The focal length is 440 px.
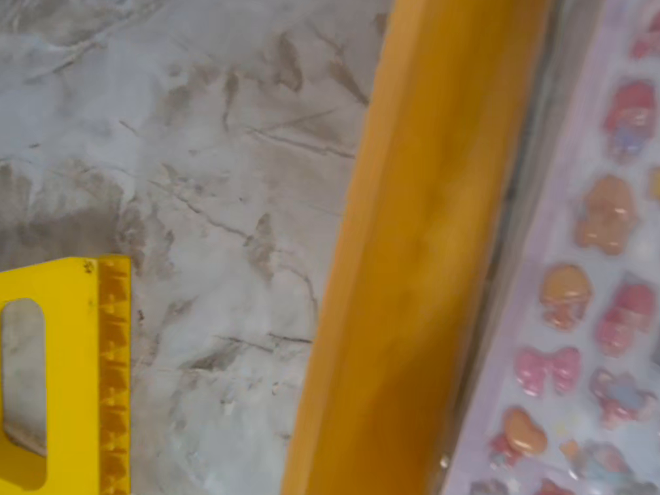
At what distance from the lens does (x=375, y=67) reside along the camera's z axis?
0.152 metres

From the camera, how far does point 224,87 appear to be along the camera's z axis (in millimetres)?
169

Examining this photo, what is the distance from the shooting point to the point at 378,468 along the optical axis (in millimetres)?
121

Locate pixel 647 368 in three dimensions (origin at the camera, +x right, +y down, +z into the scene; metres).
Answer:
(0.080, 0.028, 0.095)

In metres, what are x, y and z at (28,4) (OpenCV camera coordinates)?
(-0.103, -0.080, 0.192)

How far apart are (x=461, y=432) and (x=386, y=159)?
0.070 meters

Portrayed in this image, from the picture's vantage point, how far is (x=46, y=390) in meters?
0.178

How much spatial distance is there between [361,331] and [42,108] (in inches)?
6.09

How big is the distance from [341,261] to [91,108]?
136 millimetres

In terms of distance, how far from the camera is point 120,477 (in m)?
0.184

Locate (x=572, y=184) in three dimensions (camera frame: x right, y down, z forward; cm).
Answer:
(6.0, -1.5, 9.9)

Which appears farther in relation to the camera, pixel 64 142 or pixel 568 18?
pixel 64 142

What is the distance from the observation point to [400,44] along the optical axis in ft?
0.278

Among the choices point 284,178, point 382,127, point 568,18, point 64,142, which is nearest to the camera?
point 382,127

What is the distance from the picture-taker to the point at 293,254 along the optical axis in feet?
0.537

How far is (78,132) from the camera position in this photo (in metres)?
0.187

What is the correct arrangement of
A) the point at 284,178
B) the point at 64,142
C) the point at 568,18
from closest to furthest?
the point at 568,18 → the point at 284,178 → the point at 64,142

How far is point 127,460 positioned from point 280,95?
0.141m

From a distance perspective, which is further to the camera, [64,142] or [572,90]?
[64,142]

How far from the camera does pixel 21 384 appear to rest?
0.200m

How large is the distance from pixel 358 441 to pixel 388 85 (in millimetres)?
82

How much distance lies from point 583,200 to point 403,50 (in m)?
0.055

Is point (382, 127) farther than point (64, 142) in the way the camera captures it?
No
